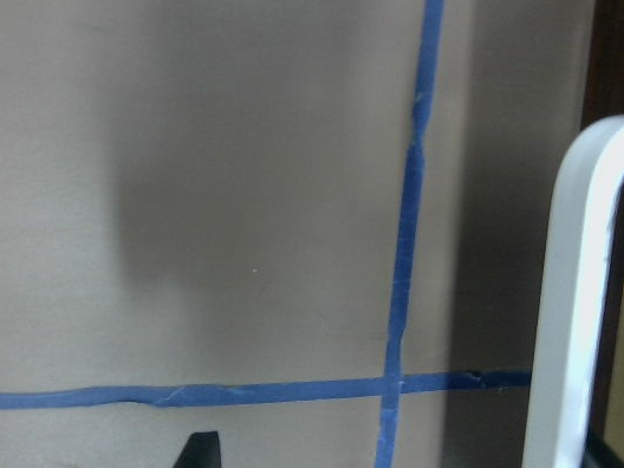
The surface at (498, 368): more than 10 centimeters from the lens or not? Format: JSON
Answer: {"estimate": true}
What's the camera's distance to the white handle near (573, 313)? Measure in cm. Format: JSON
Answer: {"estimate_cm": 15.2}
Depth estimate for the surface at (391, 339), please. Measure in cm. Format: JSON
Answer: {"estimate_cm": 28.3}
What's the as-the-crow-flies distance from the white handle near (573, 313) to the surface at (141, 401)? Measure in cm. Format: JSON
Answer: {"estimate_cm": 19.3}
